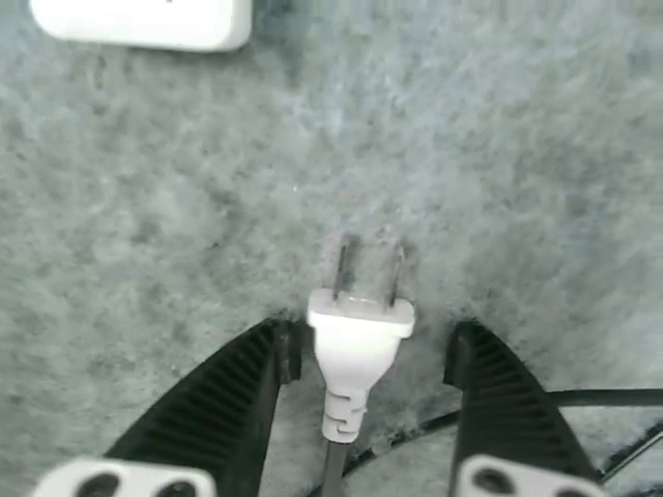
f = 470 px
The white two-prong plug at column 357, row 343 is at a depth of 107 millimetres.
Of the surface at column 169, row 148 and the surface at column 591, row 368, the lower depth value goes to the surface at column 169, row 148.
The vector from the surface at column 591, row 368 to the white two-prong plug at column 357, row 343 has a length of 64 millimetres.
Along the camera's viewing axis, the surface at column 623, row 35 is 88 millimetres out.
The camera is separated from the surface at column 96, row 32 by 72 millimetres.
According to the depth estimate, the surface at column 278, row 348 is 112 millimetres from the camera.
